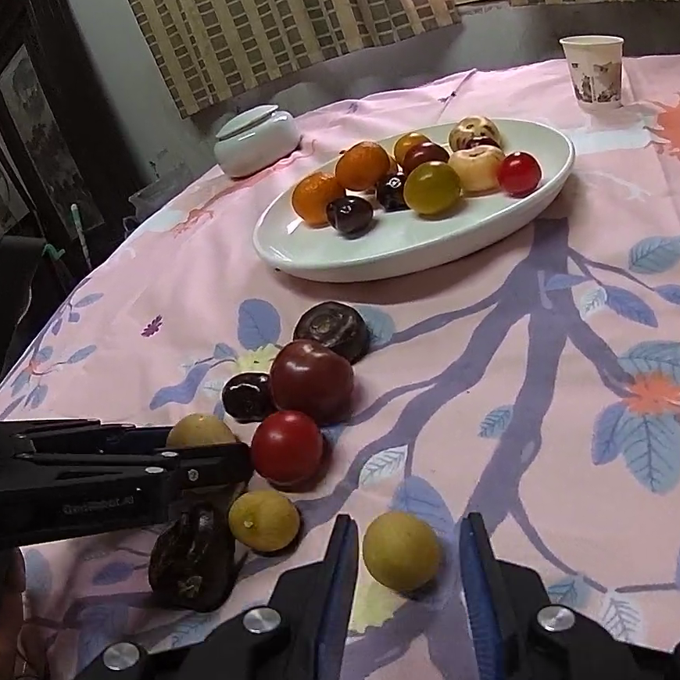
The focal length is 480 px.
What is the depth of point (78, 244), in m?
1.523
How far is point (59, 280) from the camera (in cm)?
156.7
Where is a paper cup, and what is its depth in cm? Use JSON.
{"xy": [593, 73], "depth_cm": 40.0}
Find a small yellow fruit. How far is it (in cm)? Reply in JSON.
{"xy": [402, 550], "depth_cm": 14.7}
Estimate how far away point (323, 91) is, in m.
1.176
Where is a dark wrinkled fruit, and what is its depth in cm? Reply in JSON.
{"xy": [195, 558], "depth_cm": 17.1}
